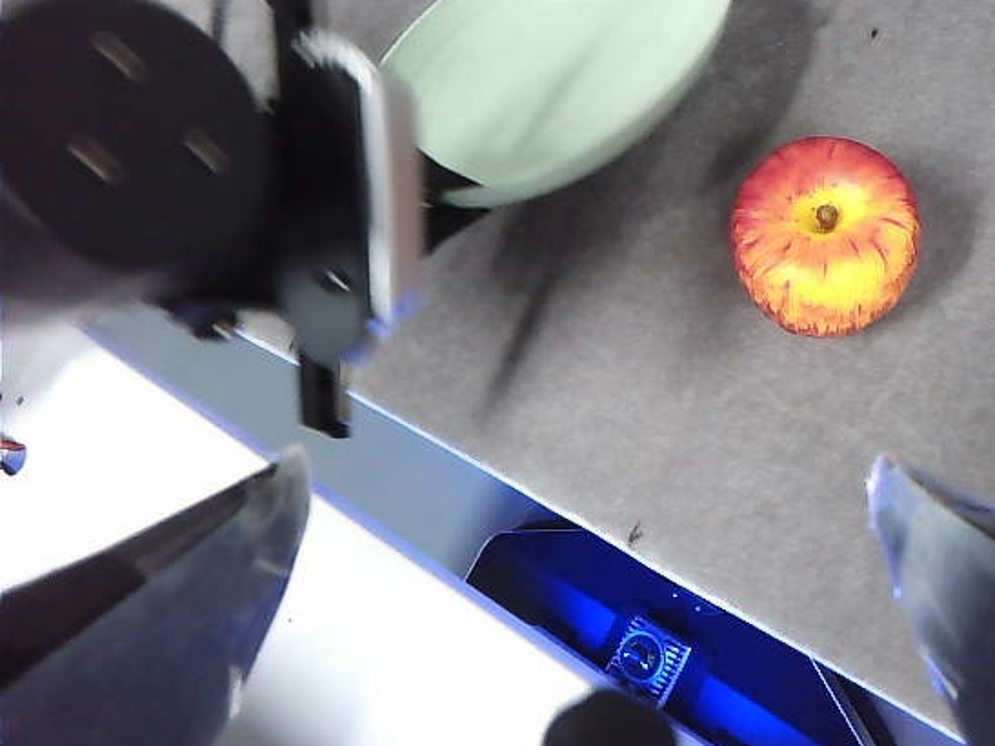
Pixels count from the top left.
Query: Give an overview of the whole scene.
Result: A red and yellow apple sits on a grey surface, and a pale green dish is at the top, next to a blurry black and white mechanical part. Pointed gripper fingers show at the left and right edges. Below the grey surface's edge are a bright white area and a dark panel lit in blue.
Query: lateral offset of the apple @ (823, 237) from the gripper fingers? Roughly is fine. Spell it out.
Result: right eight centimetres
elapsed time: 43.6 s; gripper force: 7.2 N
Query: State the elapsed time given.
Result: The elapsed time is 43.6 s.
Query: How far is it, along the gripper's heading, from the fingertips to the apple @ (823, 237)? Roughly is fine. Spell it out.
Result: sixteen centimetres
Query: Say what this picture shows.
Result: A robot gripper's view shows a red and yellow apple and a pale green dish on a grey surface, with another dark gripper or arm part reaching in.
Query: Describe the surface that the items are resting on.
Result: The items are resting on a flat, grey surface with a few small dark marks.
